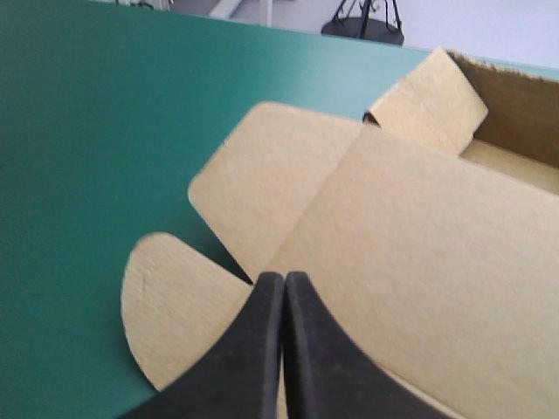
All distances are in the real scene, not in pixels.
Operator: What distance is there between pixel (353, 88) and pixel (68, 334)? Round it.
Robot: 0.46m.
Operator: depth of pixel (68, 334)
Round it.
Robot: 0.35m.
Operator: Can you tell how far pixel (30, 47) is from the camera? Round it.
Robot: 0.67m.
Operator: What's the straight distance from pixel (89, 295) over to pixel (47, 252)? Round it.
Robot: 0.07m.
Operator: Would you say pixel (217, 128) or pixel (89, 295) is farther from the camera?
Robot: Pixel (217, 128).
